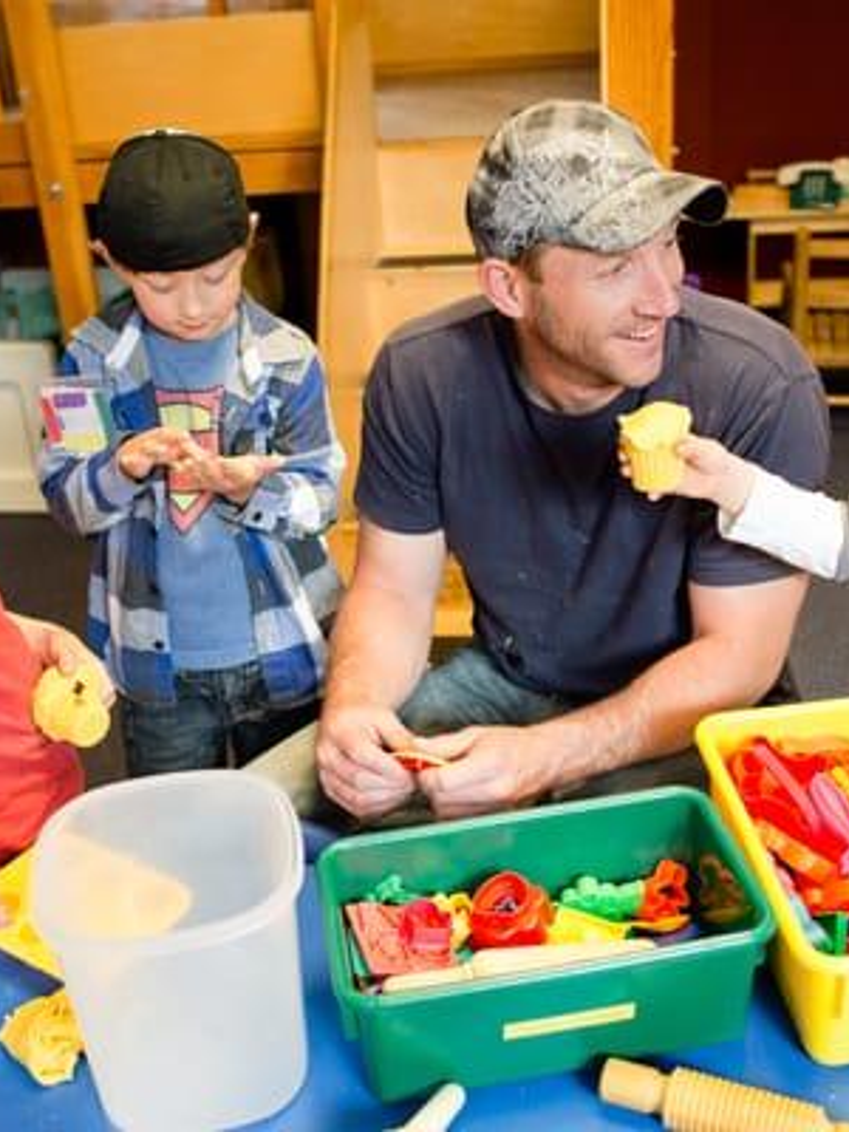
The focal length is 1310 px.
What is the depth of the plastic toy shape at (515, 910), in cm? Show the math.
Edge pixels: (469, 911), (552, 911)
Physical size ≈ 7.0 cm
Size in the image = 552 - 469 = 83 px
Distance = focal length · physical size / size in the image = 1310 · 7.0 / 83 = 110.5 cm
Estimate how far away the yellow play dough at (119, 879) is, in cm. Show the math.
Edge pixels: (63, 854), (192, 905)
Physical size ≈ 11.9 cm
Size in the image = √((192 - 63)² + (905 - 854)²) = 139 px
Distance = focal length · physical size / size in the image = 1310 · 11.9 / 139 = 112.2 cm
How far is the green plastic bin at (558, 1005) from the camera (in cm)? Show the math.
Edge pixels: (330, 979), (769, 907)
Physical size ≈ 34.5 cm
Size in the image = √((769 - 330)² + (979 - 907)²) = 445 px
Distance = focal length · physical size / size in the image = 1310 · 34.5 / 445 = 101.6 cm
